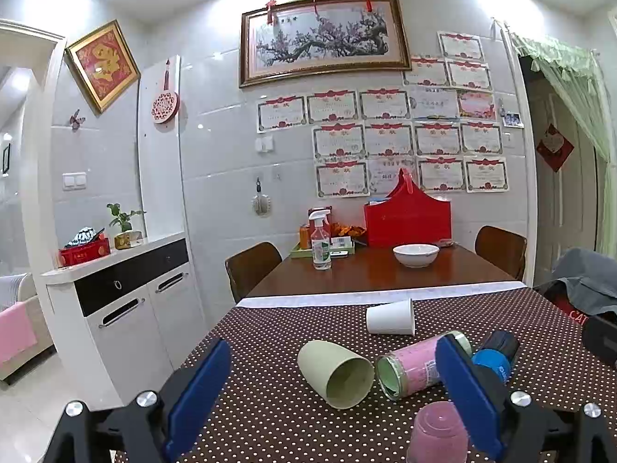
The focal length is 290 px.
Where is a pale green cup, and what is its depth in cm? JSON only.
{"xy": [328, 374], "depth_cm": 34.3}
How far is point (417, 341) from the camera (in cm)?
51.5
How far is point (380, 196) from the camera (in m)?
1.49
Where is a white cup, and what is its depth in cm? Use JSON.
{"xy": [395, 317], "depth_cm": 52.2}
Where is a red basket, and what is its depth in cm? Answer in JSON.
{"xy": [410, 217], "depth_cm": 130.4}
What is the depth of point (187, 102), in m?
1.42
